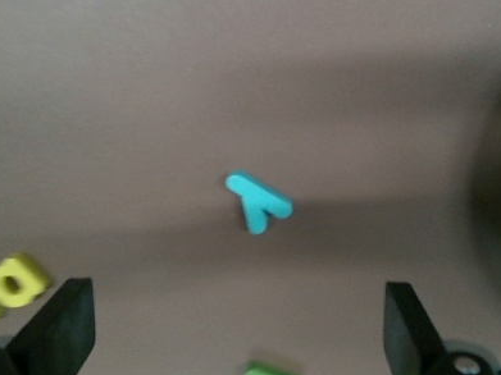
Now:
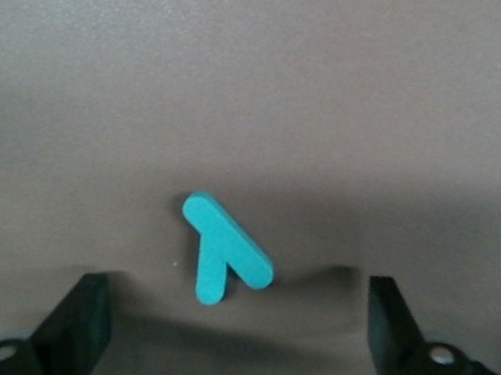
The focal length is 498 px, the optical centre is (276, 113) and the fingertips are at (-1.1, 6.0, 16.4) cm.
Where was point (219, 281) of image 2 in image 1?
[261, 220]
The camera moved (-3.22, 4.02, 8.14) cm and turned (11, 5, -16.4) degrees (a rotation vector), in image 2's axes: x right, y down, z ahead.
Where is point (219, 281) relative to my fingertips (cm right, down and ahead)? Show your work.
Same point in image 1: (261, 220)
Lens distortion: small
With the camera's turn undone = (261, 220) rotated by (-11, -5, 16.4) degrees = (169, 310)
Disparity in x = 169 - 219 = -50 px
Pixels from centre = 169 - 276 = -107 px
Depth = (focal length * move right - pixels from centre * move ahead) / disparity = (498 * (-3.22) - (-107) * 8.14) / (-50) = (-1603.56 - (-870.98)) / (-50) = -732.58 / (-50) = 14.7 cm
Right of the camera = (x - centre x) * depth / focal length = (219 - 276) * 14.7 / 498 = -1.7 cm
Down from the camera = (y - centre y) * depth / focal length = (281 - 113) * 14.7 / 498 = 5.0 cm
From the fingertips = (right, down, depth) - fingertips = (-1.7, 5.0, 14.7) - (-1.1, 6.0, 16.4) = (-0.6, -1.0, -1.7) cm
Between the fingers? maybe
